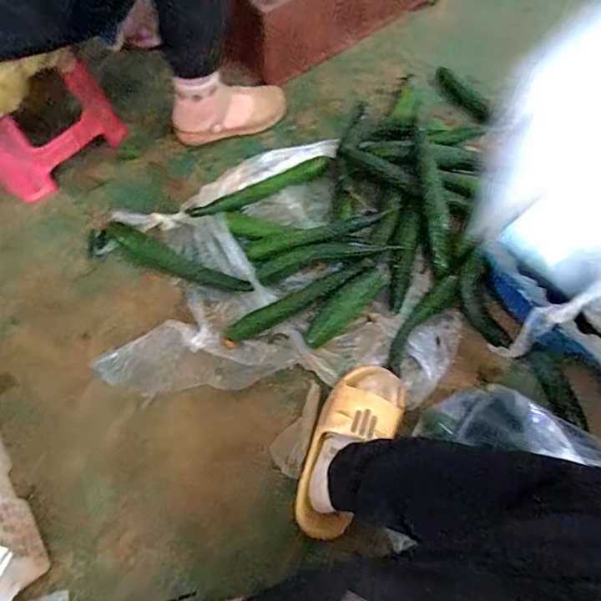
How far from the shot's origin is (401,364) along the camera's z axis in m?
0.75

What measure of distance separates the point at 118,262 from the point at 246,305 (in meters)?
0.24

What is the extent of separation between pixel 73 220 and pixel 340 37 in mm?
679

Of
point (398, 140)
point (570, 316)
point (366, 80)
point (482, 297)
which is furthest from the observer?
point (366, 80)

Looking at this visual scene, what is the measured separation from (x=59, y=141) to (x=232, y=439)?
62.7 centimetres

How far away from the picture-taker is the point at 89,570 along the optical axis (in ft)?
2.14

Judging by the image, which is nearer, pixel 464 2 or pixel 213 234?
pixel 213 234

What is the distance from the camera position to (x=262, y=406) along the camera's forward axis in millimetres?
736

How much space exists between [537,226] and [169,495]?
62.8cm

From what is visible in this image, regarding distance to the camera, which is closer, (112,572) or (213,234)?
(112,572)

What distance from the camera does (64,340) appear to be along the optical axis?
0.80 meters

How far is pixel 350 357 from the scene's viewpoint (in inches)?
29.96

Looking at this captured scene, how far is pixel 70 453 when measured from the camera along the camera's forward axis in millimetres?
716

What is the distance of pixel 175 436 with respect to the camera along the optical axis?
0.72m

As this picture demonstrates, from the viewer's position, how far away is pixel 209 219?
85.8 centimetres

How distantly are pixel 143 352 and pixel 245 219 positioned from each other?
0.946ft

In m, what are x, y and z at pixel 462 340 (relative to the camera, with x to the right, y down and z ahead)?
(0.263, 0.066, 0.774)

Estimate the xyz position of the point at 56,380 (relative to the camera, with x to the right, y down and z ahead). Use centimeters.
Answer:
(-38.9, 12.7, 75.7)

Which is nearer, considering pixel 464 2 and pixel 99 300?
pixel 99 300

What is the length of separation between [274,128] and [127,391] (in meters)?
0.58

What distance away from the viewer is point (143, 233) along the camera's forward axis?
85.3cm

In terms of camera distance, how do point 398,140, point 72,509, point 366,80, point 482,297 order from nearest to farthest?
1. point 72,509
2. point 482,297
3. point 398,140
4. point 366,80

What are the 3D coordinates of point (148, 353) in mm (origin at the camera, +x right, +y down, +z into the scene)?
(-244, 85, 766)
